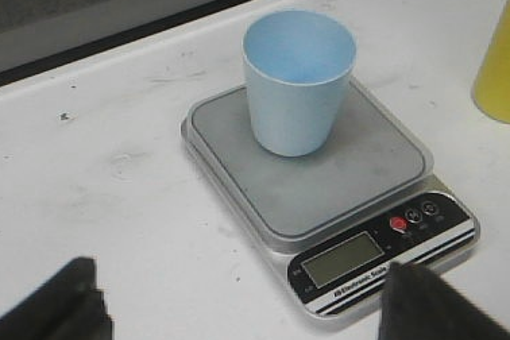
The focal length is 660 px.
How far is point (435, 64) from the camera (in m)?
0.60
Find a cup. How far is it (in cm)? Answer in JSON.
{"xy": [297, 50], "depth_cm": 46.0}
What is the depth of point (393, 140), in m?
0.49
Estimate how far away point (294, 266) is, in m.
0.43
